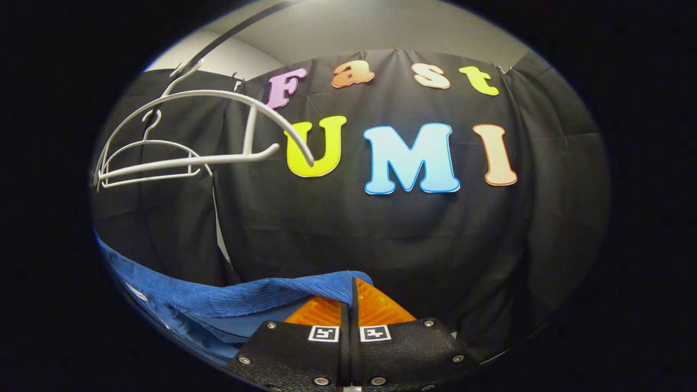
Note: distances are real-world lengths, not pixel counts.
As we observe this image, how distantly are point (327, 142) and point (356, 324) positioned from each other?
726 mm

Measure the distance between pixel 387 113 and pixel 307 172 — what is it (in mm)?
445

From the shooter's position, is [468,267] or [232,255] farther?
[232,255]

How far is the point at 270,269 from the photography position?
0.77m

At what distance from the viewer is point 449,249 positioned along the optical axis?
1.820 ft

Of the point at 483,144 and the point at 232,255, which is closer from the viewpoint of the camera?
the point at 483,144

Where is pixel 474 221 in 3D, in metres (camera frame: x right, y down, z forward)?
(0.464, 0.089, 0.527)

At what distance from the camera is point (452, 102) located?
0.55 metres

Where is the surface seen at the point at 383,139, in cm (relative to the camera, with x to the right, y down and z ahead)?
(13.1, -27.1, 63.1)

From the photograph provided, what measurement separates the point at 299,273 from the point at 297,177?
0.50m

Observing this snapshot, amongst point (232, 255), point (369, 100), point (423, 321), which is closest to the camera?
point (423, 321)

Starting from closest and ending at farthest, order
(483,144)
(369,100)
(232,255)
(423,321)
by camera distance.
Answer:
(423,321) → (483,144) → (369,100) → (232,255)

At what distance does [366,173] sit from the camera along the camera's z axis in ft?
2.13

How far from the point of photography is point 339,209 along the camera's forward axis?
669mm

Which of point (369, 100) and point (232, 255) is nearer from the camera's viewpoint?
point (369, 100)

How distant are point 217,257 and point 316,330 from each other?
47.37 inches

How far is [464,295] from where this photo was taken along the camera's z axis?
55.6 centimetres

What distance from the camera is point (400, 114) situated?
0.61 m

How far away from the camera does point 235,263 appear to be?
826mm

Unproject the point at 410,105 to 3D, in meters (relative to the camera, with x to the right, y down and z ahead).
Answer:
(0.257, -0.458, 0.602)

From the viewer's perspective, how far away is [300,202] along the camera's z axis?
0.71 meters

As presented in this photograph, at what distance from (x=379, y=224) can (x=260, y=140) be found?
768 millimetres

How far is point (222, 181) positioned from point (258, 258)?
1.877 feet
